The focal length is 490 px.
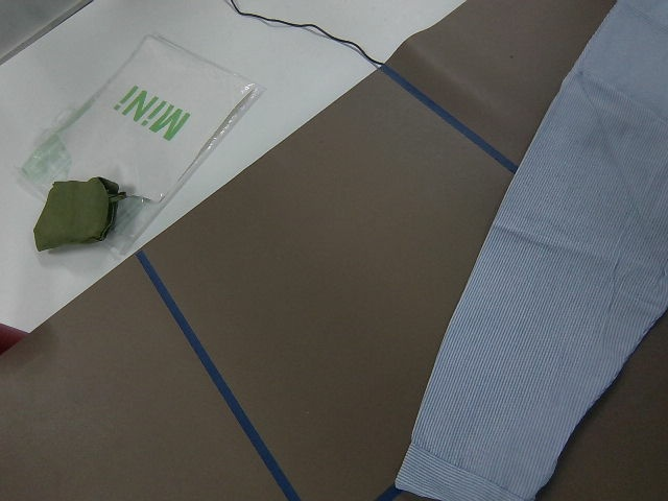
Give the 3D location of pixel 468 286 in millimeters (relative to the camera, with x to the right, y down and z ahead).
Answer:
(139, 34, 505)

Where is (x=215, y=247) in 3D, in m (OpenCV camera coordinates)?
(-0.143, -0.007, 0.586)

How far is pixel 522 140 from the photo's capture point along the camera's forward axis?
56.3 cm

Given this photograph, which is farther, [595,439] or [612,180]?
[612,180]

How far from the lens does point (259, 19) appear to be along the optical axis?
89.0cm

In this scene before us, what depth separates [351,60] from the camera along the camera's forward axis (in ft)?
2.650

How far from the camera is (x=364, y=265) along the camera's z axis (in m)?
0.538

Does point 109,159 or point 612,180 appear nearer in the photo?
point 612,180

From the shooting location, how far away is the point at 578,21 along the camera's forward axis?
0.616 m

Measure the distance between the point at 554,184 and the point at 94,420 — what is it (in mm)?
564

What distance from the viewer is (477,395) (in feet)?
1.507

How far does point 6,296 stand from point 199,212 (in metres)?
0.373

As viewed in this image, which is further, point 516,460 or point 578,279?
point 578,279

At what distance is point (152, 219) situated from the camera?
750 mm

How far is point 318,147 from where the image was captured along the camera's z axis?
2.020 feet

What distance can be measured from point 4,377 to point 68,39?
72.1 centimetres

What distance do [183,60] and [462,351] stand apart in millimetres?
723

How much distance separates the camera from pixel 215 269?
0.574m

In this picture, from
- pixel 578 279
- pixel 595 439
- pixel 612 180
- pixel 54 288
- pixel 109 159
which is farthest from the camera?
pixel 109 159

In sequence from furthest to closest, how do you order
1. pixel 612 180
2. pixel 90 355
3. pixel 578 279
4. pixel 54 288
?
1. pixel 54 288
2. pixel 90 355
3. pixel 612 180
4. pixel 578 279

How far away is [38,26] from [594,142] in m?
1.150

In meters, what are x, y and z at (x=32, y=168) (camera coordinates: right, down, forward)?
(-0.525, -0.148, 0.843)

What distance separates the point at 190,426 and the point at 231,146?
1.467 feet
